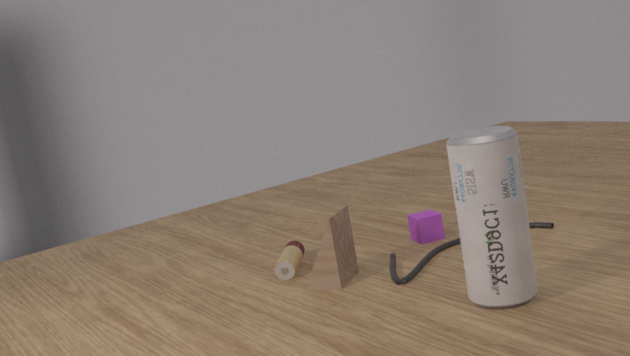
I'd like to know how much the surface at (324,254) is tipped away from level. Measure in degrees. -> 90
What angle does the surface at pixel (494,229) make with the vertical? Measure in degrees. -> 0
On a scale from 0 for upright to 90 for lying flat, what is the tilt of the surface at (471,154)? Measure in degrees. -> 0
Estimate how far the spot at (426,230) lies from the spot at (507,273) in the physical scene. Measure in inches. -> 8.6
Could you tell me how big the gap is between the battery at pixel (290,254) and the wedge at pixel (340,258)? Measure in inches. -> 1.0
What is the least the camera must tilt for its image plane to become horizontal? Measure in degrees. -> 80
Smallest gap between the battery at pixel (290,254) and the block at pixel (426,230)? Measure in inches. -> 4.4
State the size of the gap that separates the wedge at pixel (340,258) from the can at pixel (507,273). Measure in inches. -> 5.0
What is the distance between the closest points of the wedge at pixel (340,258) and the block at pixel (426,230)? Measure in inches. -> 3.5
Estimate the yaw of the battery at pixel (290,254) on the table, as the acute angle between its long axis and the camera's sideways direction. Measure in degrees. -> 83
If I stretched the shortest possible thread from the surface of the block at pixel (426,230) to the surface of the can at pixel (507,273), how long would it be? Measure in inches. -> 6.5
